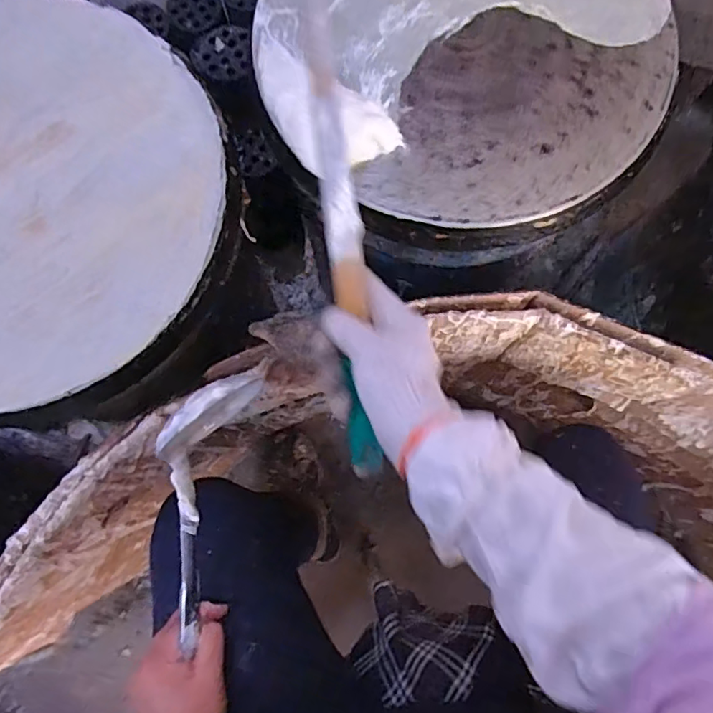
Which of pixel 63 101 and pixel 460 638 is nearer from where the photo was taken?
pixel 63 101

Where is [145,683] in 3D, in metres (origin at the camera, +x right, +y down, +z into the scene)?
(-0.173, 0.269, 0.455)

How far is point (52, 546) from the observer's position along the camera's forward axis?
539 millimetres

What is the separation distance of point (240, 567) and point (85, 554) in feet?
0.634

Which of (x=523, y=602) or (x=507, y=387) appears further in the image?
(x=507, y=387)

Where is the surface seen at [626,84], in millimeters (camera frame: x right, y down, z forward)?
(245, -247, 503)

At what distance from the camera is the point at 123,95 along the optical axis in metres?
0.522

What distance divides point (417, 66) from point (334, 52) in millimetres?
78

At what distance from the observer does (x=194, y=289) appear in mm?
481

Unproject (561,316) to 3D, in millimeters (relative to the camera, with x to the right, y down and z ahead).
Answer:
(204, -39, 547)

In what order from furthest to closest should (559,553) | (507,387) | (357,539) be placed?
(357,539) → (507,387) → (559,553)

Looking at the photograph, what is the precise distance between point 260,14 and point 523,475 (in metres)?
0.497

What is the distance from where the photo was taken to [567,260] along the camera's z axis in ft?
4.010

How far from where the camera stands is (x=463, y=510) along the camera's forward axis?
360 mm

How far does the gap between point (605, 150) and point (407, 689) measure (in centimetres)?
53.8

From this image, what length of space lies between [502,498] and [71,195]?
442 mm

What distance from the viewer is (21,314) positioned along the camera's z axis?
0.465m

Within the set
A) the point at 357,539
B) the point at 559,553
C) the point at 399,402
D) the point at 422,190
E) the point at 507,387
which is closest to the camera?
the point at 559,553

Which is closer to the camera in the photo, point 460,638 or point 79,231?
point 79,231

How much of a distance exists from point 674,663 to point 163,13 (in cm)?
130.7

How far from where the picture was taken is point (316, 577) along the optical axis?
3.468 feet

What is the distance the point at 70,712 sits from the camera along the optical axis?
105.4 centimetres

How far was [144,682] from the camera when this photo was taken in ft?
1.492
